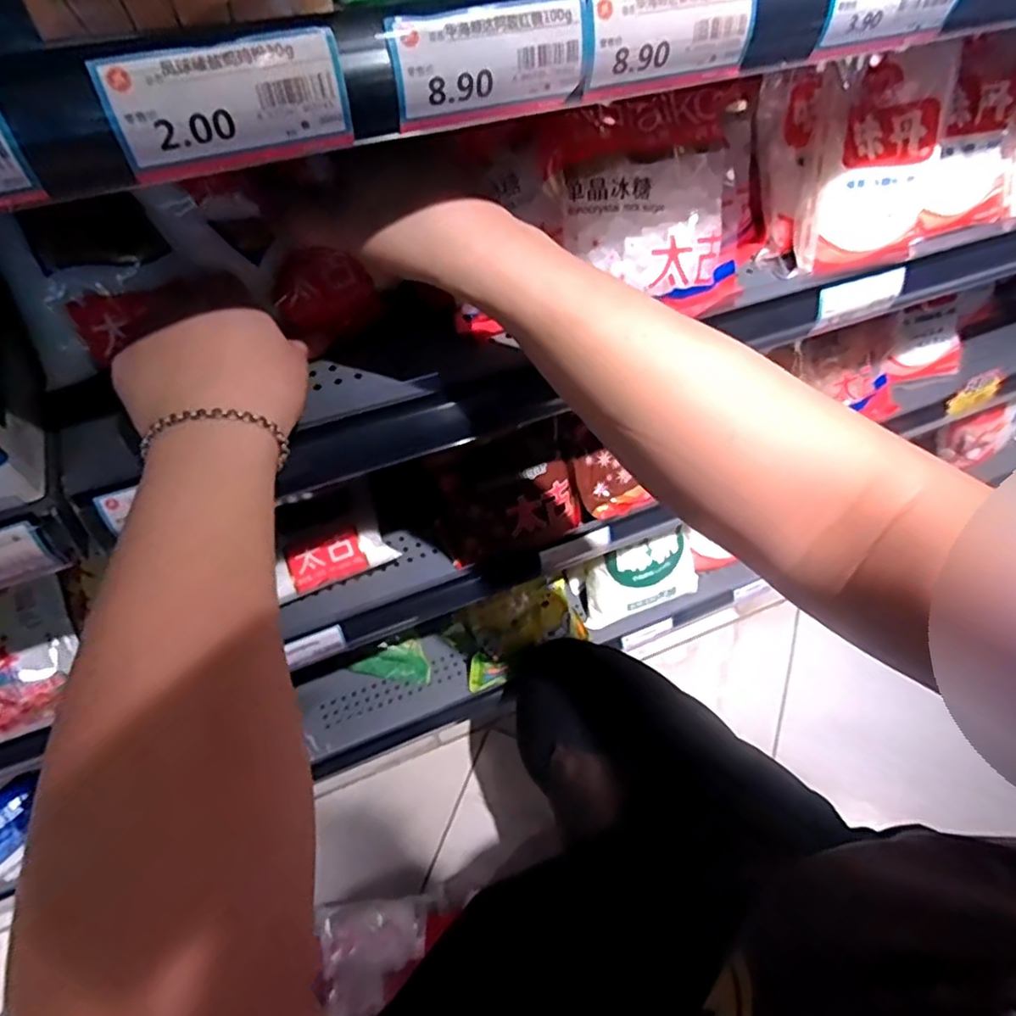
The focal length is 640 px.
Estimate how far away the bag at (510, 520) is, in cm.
59.9
